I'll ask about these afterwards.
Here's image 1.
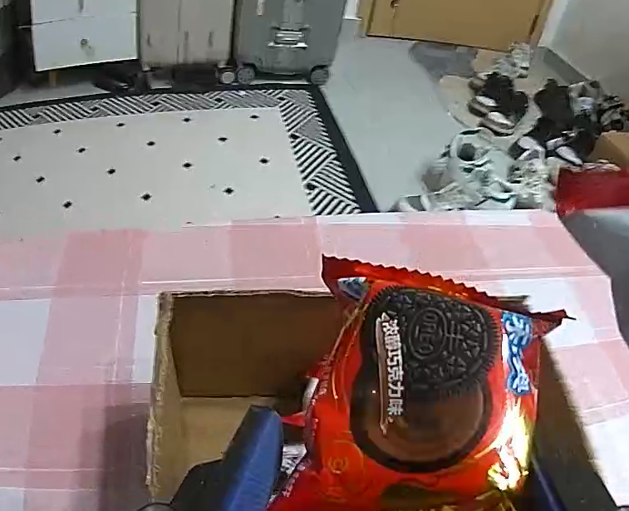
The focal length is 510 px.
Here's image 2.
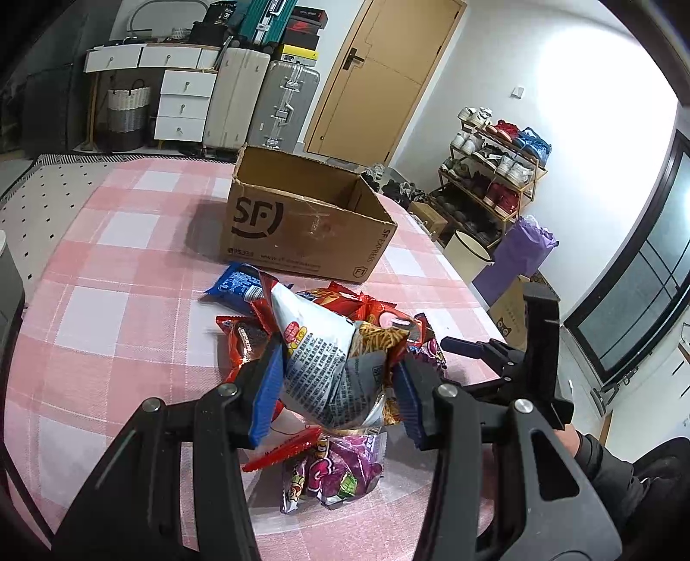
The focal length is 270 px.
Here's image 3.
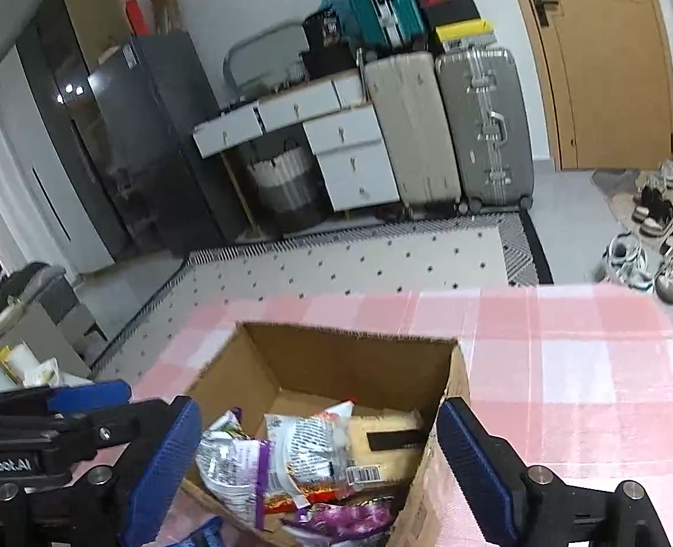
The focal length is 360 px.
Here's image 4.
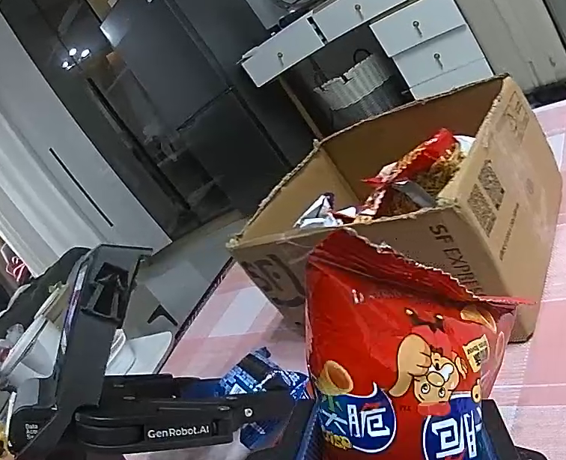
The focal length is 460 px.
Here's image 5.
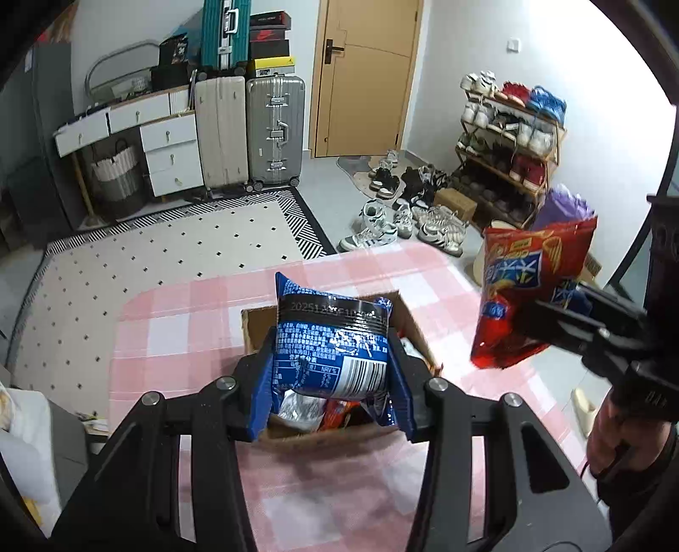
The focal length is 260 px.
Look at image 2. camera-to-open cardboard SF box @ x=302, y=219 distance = 35 centimeters
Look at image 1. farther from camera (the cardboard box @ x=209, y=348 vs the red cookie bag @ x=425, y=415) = the cardboard box
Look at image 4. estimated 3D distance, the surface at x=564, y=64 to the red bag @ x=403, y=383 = 228 centimeters
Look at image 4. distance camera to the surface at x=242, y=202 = 323 centimeters
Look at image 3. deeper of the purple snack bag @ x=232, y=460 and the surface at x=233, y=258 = the surface at x=233, y=258
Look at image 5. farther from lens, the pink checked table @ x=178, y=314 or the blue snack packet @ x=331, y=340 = the pink checked table
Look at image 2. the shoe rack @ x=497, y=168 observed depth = 167 centimeters
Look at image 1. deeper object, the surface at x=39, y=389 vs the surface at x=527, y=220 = the surface at x=527, y=220
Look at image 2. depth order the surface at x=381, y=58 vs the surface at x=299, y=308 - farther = the surface at x=381, y=58
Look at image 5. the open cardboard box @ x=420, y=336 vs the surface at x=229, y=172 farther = the surface at x=229, y=172
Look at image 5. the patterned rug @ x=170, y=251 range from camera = 149 centimeters
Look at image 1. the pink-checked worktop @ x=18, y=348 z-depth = 40 centimeters
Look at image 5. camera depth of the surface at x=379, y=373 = 10 centimeters
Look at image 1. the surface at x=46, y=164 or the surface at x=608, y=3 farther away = the surface at x=608, y=3
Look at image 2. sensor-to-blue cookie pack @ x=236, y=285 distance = 31 centimeters
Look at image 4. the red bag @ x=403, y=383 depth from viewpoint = 10 centimeters
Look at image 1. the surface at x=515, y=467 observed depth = 9 centimeters
